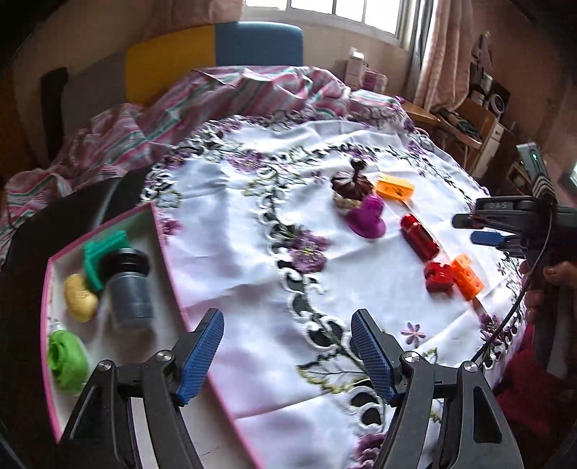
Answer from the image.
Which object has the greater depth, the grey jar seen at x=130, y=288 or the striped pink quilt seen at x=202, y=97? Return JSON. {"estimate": "striped pink quilt"}
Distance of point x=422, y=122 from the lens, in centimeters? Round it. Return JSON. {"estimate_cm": 81}
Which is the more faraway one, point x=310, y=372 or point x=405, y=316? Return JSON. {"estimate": "point x=405, y=316"}
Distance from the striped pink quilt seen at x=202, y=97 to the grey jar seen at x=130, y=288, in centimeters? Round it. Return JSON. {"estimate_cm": 59}
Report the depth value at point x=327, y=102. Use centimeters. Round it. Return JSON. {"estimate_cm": 46}
